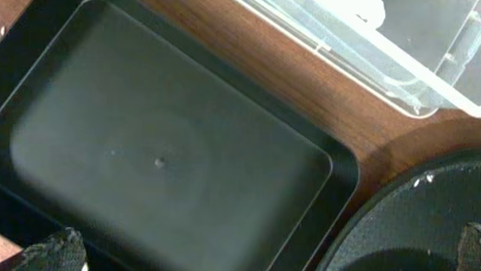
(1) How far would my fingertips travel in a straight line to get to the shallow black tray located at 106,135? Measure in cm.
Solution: about 24.8 cm
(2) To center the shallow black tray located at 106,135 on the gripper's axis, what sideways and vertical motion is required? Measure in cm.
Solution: left: 13.3 cm, down: 8.0 cm
